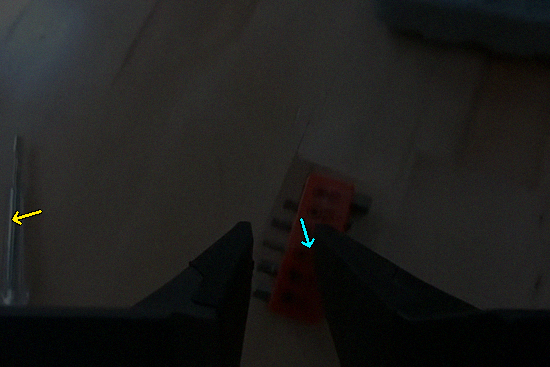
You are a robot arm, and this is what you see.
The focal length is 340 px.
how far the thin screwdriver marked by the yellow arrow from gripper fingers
Estimated at 0.109 m.
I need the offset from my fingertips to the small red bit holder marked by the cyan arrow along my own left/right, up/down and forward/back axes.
Head 0.008 m right, 0.001 m down and 0.002 m back.
